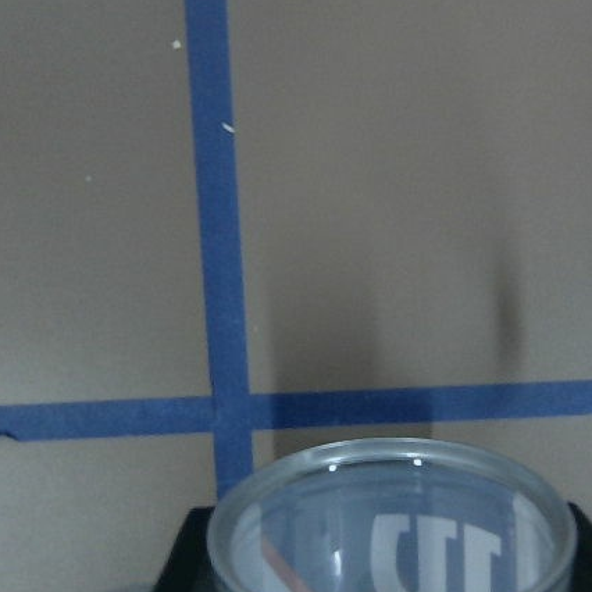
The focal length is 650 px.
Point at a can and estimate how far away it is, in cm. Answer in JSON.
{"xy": [407, 532], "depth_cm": 15.6}
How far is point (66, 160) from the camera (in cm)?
15.9
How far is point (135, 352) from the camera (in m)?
0.166
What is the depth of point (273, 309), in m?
0.167
